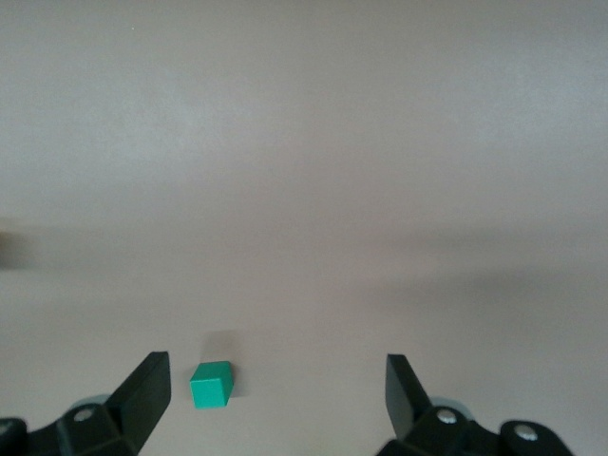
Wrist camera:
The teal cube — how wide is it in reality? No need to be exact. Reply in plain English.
Side to side, the width of the teal cube is about 7 centimeters.
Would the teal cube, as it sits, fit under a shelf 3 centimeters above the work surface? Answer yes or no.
no
